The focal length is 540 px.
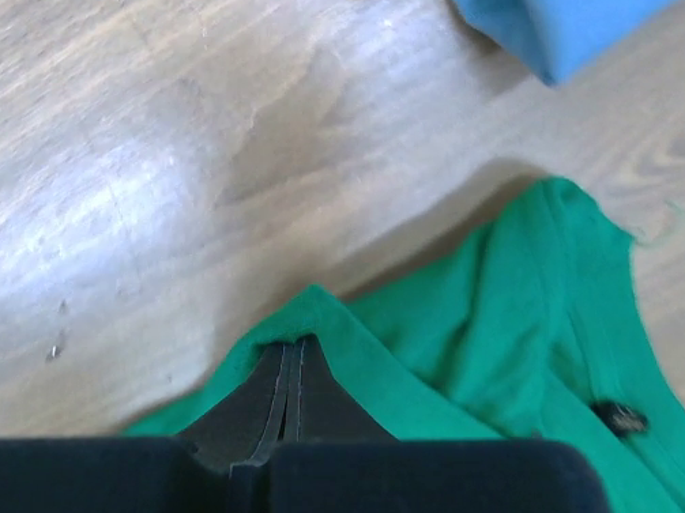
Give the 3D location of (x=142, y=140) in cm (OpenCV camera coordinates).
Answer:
(-6.1, -3.5, 16.1)

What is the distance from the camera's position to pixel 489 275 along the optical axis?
173 mm

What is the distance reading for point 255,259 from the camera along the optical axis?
0.572 ft

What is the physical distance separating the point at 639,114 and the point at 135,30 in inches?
6.12

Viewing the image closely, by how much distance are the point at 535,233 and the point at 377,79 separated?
0.224 ft

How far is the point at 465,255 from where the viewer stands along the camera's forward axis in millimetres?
174

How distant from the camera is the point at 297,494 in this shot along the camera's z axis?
32 millimetres

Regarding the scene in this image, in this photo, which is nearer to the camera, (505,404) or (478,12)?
(478,12)

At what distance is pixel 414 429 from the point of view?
18.0 centimetres

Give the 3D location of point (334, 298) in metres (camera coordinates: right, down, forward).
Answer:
(-0.003, 0.014, 0.173)

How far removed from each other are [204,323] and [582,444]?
5.52 inches

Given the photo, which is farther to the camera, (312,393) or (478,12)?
(478,12)

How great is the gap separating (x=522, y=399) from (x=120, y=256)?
0.142 metres

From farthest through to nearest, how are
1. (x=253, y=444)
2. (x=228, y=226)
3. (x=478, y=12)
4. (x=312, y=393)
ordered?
(x=228, y=226) > (x=478, y=12) > (x=312, y=393) > (x=253, y=444)

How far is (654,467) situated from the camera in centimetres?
19.9

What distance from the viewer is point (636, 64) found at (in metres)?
0.168

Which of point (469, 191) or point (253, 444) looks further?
point (469, 191)

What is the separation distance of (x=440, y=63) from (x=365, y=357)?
9.5 cm

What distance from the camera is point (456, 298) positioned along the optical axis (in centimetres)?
17.6

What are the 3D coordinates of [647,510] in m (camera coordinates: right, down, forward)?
(0.114, 0.095, 0.199)

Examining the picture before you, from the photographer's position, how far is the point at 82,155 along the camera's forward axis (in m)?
0.160

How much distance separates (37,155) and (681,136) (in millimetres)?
202

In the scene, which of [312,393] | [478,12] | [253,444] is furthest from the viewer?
[478,12]
